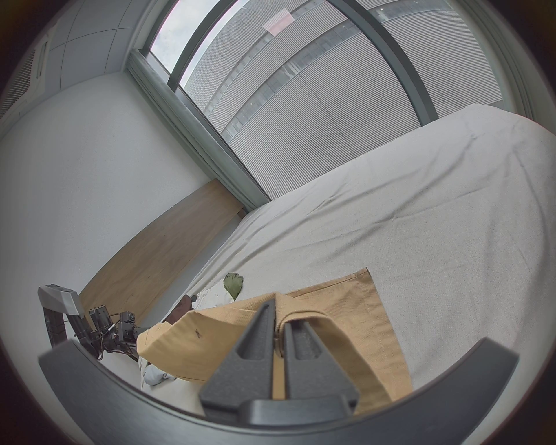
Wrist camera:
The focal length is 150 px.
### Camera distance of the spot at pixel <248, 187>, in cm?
Roughly 128.4 centimetres.

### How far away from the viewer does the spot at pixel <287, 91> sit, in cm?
I'd estimate 80.7 centimetres.

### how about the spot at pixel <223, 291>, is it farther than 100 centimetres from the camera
no

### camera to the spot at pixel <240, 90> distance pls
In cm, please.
Its depth is about 89.6 centimetres.

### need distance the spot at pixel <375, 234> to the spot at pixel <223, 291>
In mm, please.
About 467 millimetres.

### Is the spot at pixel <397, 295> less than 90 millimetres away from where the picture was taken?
no

